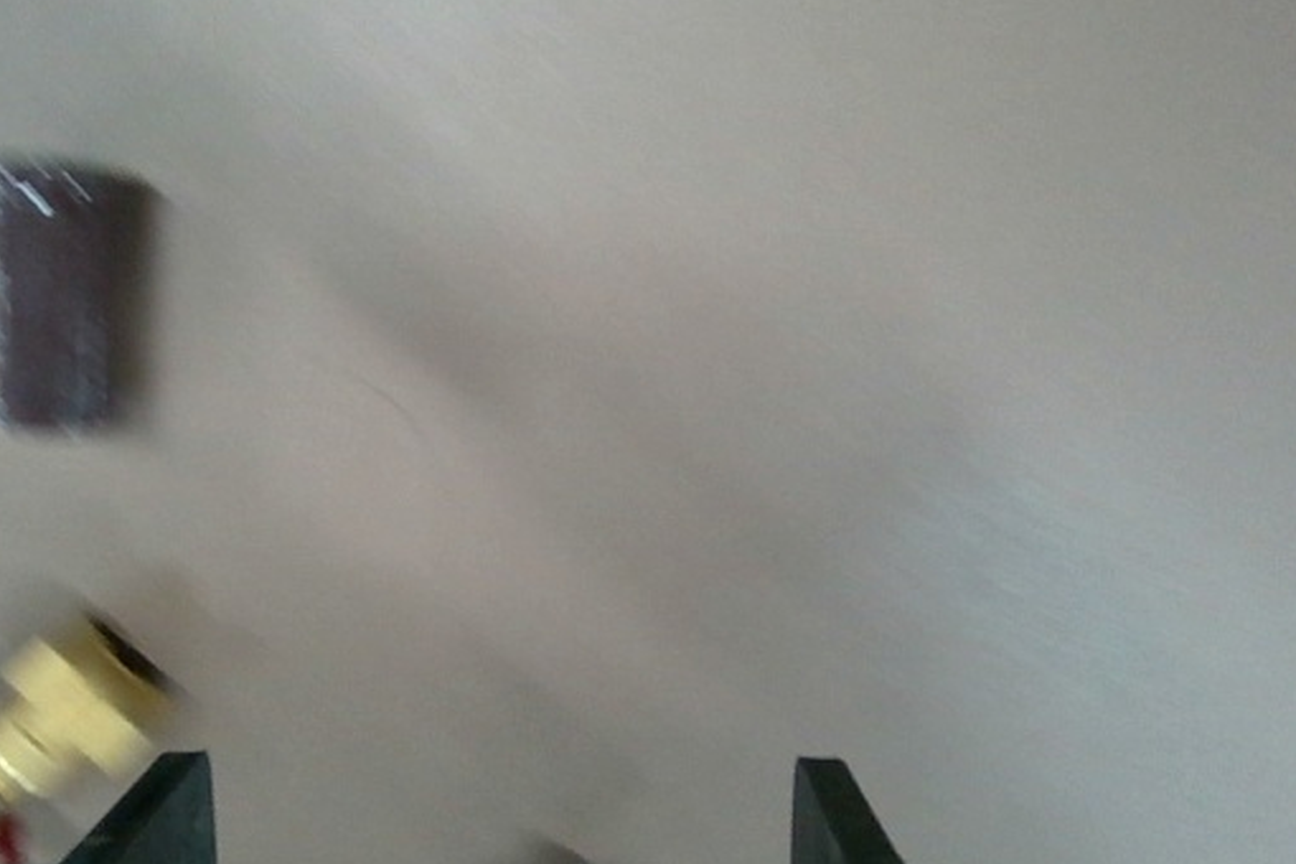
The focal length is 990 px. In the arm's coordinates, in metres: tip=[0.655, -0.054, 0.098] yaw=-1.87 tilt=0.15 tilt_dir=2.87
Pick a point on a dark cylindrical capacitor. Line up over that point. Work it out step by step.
Dark cylindrical capacitor: pixel (67, 224)
Spot straight below the gripper: (524, 579)
Error right in the image: about -0.099 m
Error up in the image: about 0.096 m
Image right, in the arm's axes = (cos(yaw), sin(yaw)) = (cos(-1.87), sin(-1.87)) = (-0.295, -0.956)
Image up, in the arm's axes = (-sin(yaw), cos(yaw)) = (0.956, -0.295)
Move = error right * image right + error up * image up = -0.099 * (-0.295, -0.956) + 0.096 * (0.956, -0.295) = (0.121, 0.066) m
Goal = tip + move = (0.655, -0.054) + (0.121, 0.066) = (0.776, 0.012) m
Distance to move = sqrt(0.121^2 + 0.066^2) = 0.138 m
Lined up before the move (within 0.02 m)? 0.138 >= 0.02, so no
